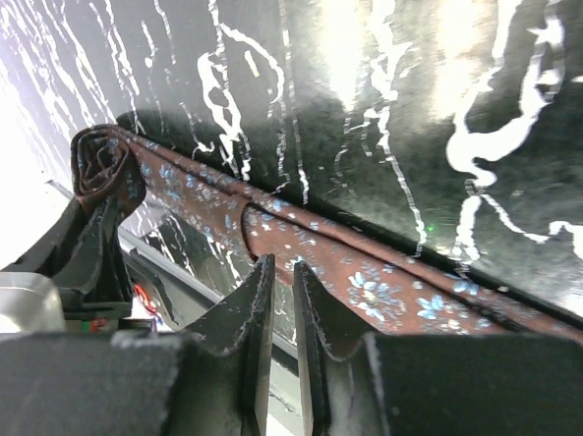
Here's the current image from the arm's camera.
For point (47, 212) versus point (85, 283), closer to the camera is point (85, 283).
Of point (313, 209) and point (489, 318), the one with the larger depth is point (313, 209).
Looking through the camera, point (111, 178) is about 269 mm away.
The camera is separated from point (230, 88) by 184 mm.
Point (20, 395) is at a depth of 31 mm.
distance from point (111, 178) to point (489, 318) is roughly 246 mm
